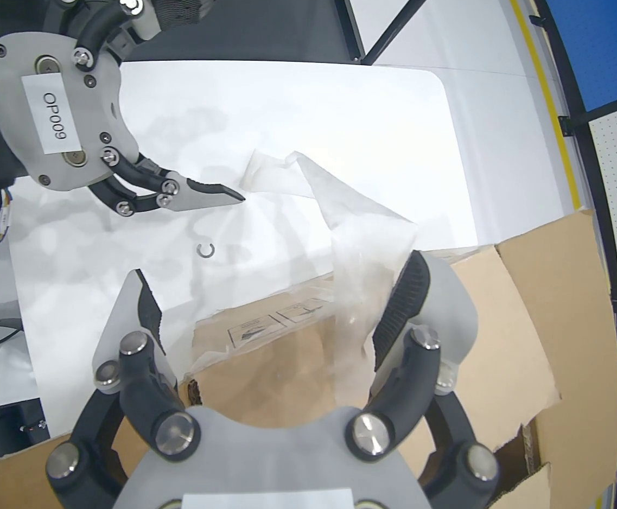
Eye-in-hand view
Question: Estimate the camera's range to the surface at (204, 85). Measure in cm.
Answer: 28.6 centimetres.

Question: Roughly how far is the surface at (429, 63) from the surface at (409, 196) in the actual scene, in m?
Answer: 1.260 metres.

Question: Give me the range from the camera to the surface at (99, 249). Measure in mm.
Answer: 244 millimetres.

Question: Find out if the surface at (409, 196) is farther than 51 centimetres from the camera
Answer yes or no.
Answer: No.

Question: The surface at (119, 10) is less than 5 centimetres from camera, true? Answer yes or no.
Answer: No.

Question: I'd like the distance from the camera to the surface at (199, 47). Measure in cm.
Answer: 48.0 centimetres.

